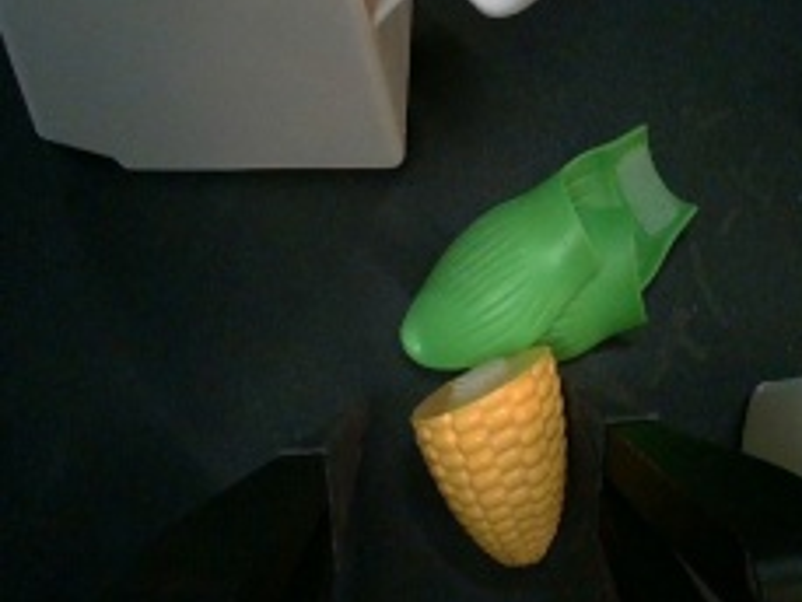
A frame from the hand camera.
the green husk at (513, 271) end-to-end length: 82 mm
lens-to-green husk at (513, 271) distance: 147 mm
